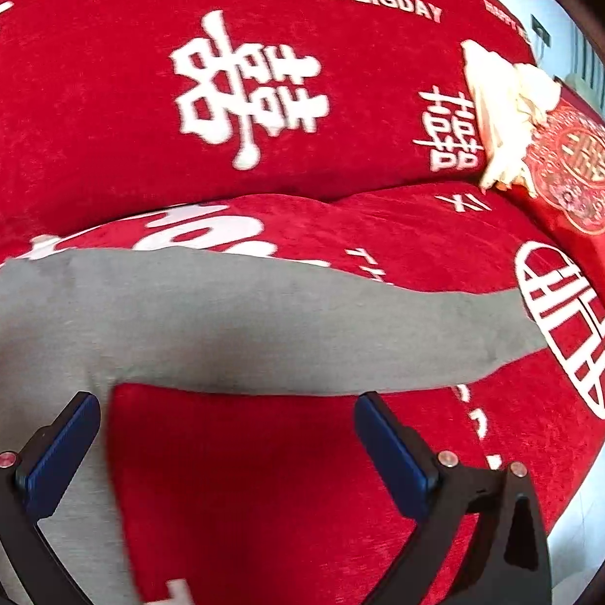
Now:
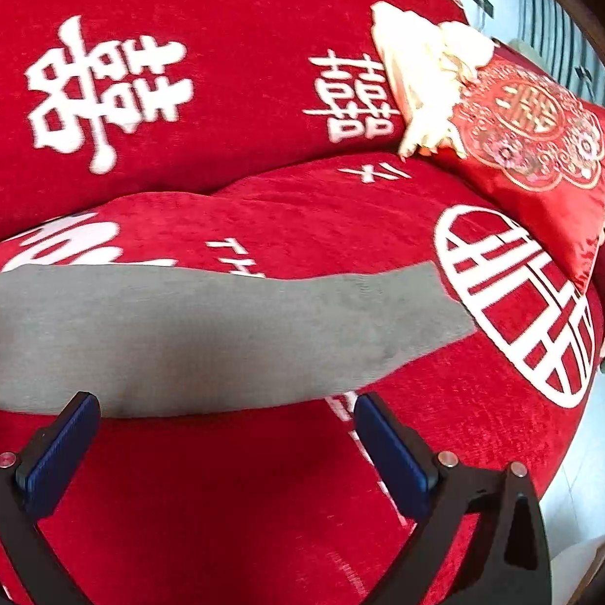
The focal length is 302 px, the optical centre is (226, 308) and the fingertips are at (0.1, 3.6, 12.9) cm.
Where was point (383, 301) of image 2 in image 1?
[486, 316]
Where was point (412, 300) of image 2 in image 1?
[505, 317]
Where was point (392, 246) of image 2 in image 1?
[487, 271]
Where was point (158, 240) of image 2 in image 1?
[304, 241]
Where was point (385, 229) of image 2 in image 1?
[481, 256]
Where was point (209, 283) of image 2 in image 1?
[367, 287]
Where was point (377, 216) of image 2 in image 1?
[474, 244]
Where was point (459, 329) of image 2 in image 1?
[536, 343]
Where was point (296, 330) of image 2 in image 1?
[430, 332]
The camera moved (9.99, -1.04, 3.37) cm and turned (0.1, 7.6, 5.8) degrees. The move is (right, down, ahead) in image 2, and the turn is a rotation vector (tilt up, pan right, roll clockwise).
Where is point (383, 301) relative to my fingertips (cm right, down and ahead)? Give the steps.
In image 1: (486, 316)
Lens distortion: too large to triangulate
Depth by eye ≈ 20.7 cm
Right of the camera ≈ 11.9 cm
Down from the camera ≈ -0.5 cm
From the fingertips = (right, down, depth) − fingertips = (11.9, -0.5, 20.7) − (0.1, 3.6, 12.9) = (11.8, -4.1, 7.8) cm
Between the fingers? no
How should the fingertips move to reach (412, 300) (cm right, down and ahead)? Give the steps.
In image 1: (505, 317)
Lens distortion: too large to triangulate
Depth by eye ≈ 20.0 cm
Right of the camera ≈ 14.3 cm
Down from the camera ≈ -0.6 cm
From the fingertips = (right, down, depth) − fingertips = (14.3, -0.6, 20.0) − (0.1, 3.6, 12.9) = (14.2, -4.2, 7.1) cm
Between the fingers? no
